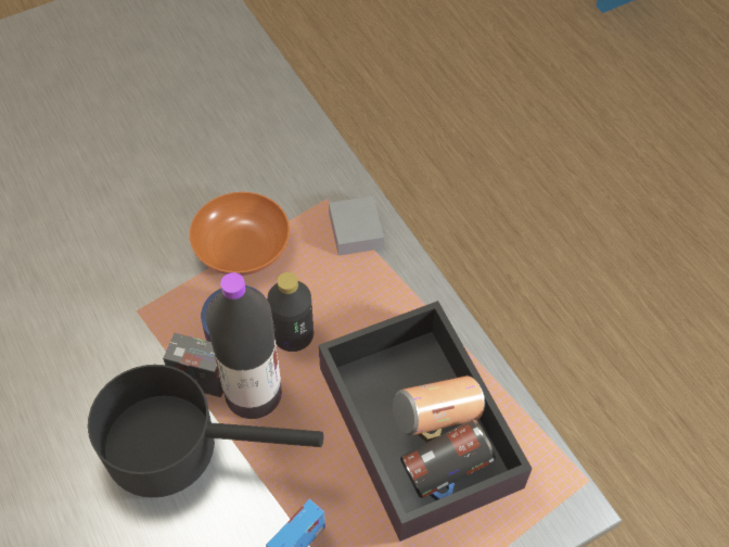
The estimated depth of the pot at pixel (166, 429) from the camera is 1.5 m.
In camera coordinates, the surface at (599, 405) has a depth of 2.4 m.
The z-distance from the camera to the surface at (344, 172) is 1.8 m.
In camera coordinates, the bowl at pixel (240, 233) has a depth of 1.7 m.
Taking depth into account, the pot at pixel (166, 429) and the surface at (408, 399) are 0.4 m apart.
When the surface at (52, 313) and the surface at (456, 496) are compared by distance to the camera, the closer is the surface at (456, 496).
